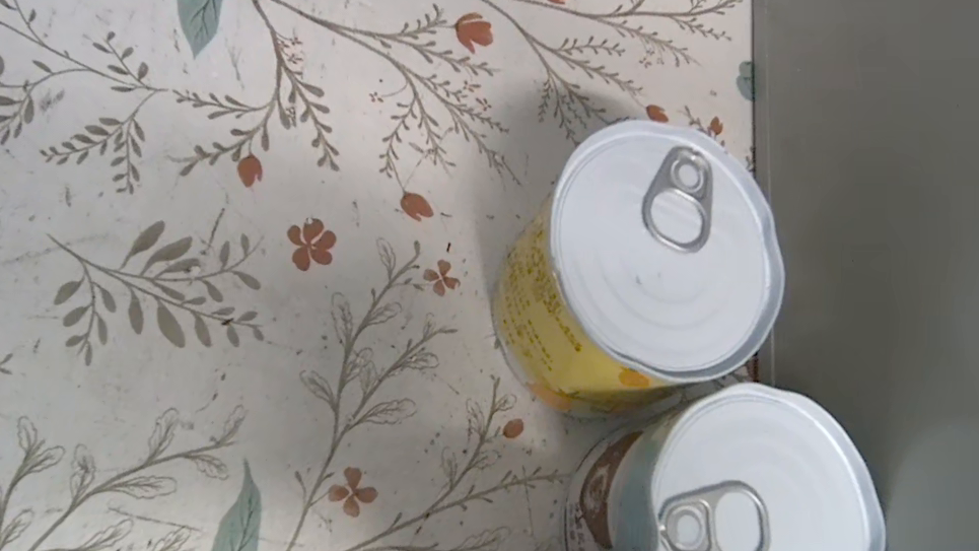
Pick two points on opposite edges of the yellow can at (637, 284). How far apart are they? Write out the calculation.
Actual size ≈ 7.1 cm
Opposite edges: (583, 142), (676, 385)
Size in the image = √((676 - 583)² + (385 - 142)²) = 260 px
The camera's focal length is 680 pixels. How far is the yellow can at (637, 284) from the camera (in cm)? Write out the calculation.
Depth = focal length · actual size / size in the image = 680 · 7.1 / 260 = 18.6 cm
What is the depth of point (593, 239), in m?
0.194
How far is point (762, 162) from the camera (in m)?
0.284
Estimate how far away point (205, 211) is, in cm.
22.5
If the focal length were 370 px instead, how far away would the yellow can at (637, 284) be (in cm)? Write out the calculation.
Depth = focal length · actual size / size in the image = 370 · 7.1 / 260 = 10.1 cm
